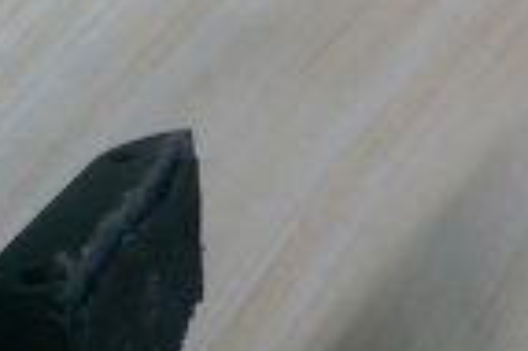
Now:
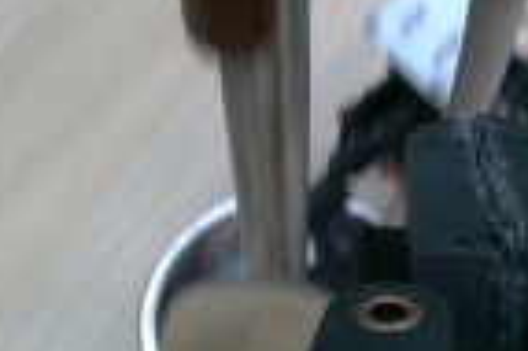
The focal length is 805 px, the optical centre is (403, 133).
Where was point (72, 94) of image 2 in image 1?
out of view
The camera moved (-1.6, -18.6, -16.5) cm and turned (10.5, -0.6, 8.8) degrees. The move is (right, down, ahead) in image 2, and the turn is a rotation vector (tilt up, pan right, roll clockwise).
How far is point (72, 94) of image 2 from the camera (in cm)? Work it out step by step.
Same point in image 1: out of view, so can't triangulate
Depth by eye ≈ 48.0 cm
